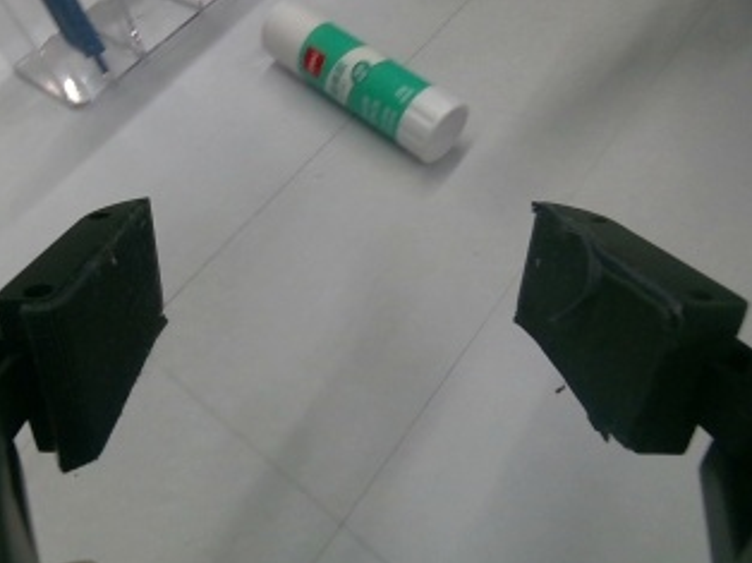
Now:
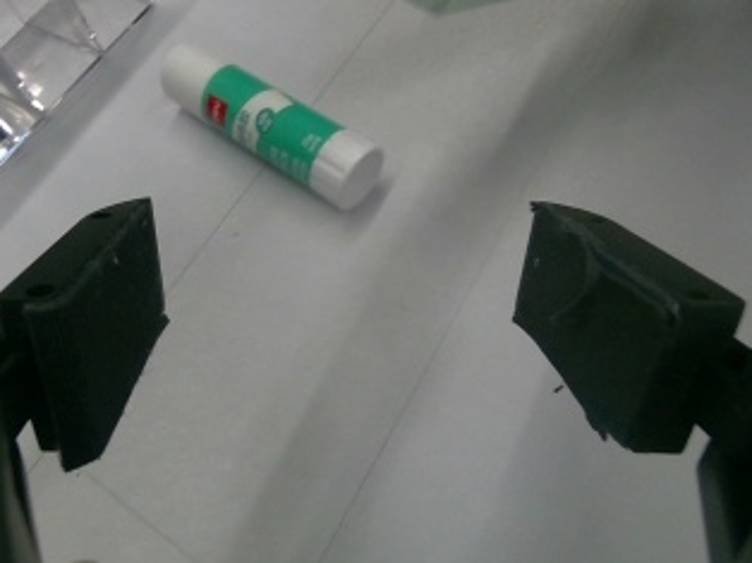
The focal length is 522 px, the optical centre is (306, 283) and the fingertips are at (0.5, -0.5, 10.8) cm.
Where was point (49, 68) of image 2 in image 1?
[155, 13]
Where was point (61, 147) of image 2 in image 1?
[157, 86]
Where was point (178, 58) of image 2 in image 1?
[281, 12]
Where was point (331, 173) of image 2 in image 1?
[421, 123]
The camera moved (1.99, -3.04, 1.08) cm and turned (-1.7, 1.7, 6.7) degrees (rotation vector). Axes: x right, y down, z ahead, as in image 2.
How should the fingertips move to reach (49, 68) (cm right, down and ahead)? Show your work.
Match in image 1: (155, 13)
Lens distortion: small
Corrected for the turn = (155, 13) rotated by (1.7, -1.7, -6.7) degrees = (103, 11)
Disparity in y = 11 − 68 = -57 px
Pixels from centre = 11 − 283 = -272 px
Depth = (focal length × move down − pixels from centre × move ahead) ÷ disparity = (522 × (-3.04) − (-272) × 1.08) ÷ (-57) = (-1586.88 − (-293.76)) ÷ (-57) = -1293.12 ÷ (-57) = 22.7 cm
Right of the camera ≈ -11.3 cm
Down from the camera ≈ -9.5 cm
From the fingertips = (right, down, depth) − fingertips = (-11.3, -9.5, 22.7) − (0.5, -0.5, 10.8) = (-11.8, -9.0, 11.9) cm
Would closing now pinch that exact spot? no
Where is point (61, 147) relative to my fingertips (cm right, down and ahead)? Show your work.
Match in image 1: (157, 86)
Lens distortion: small
Corrected for the turn = (157, 86) rotated by (1.7, -1.7, -6.7) degrees = (115, 86)
Disparity in y = 86 − 147 = -61 px
Pixels from centre = 86 − 283 = -197 px
Depth = (focal length × move down − pixels from centre × move ahead) ÷ disparity = (522 × (-3.04) − (-197) × 1.08) ÷ (-61) = (-1586.88 − (-212.76)) ÷ (-61) = -1374.12 ÷ (-61) = 22.5 cm
Right of the camera = (x − centre x) × depth ÷ focal length = (61 − 306) × 22.5 ÷ 522 = -10.6 cm
Down from the camera = (y − centre y) × depth ÷ focal length = (147 − 283) × 22.5 ÷ 522 = -5.9 cm
From the fingertips = (right, down, depth) − fingertips = (-10.6, -5.9, 22.5) − (0.5, -0.5, 10.8) = (-11.1, -5.4, 11.7) cm
Would closing now pinch that exact spot? no
